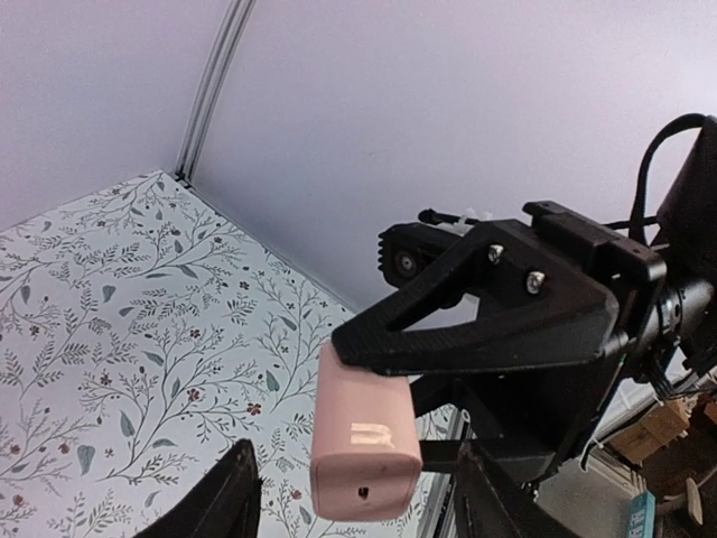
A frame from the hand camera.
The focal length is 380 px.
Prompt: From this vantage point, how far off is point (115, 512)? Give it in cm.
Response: Approximately 26.2 centimeters

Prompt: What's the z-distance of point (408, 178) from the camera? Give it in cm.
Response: Approximately 58.5 centimeters

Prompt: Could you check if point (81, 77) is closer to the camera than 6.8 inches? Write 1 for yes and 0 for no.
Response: 0

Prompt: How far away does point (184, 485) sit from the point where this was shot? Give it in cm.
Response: Approximately 32.1 centimeters

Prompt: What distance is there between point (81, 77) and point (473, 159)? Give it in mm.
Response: Approximately 580 millimeters

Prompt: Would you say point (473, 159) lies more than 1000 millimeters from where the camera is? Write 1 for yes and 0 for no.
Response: 0

